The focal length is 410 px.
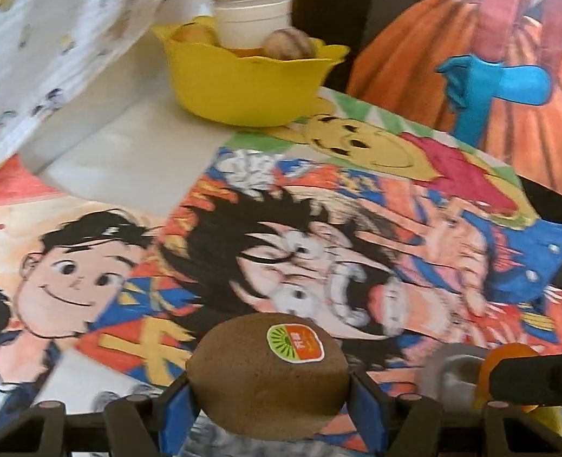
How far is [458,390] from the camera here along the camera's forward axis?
0.211 m

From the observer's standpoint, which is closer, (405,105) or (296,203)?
(296,203)

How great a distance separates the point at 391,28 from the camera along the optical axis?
686 millimetres

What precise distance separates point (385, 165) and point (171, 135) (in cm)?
23.1

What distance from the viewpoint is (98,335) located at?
196mm

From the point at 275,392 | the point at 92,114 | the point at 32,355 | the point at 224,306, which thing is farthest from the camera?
the point at 92,114

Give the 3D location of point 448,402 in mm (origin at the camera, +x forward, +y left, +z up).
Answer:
(204, -99, -99)

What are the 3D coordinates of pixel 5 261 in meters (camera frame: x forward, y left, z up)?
(0.226, 0.187, -0.016)

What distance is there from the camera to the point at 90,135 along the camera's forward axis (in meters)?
0.379

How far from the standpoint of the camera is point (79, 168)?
32.9 centimetres

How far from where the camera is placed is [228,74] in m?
0.367

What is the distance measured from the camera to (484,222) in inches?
13.63

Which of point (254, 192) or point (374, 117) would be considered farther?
point (374, 117)

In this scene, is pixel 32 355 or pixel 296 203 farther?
pixel 296 203

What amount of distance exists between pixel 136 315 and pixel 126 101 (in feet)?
1.014

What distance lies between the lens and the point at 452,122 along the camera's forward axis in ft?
2.527

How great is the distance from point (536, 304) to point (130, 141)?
410mm

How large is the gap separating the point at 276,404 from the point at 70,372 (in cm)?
11.7

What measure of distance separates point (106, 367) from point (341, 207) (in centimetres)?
23.5

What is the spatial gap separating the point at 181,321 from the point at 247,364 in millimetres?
109

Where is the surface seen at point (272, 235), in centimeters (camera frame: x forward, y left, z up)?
(30.2, 0.6, -0.5)

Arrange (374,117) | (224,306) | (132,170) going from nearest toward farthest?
(224,306)
(132,170)
(374,117)

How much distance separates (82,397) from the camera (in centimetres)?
16.3
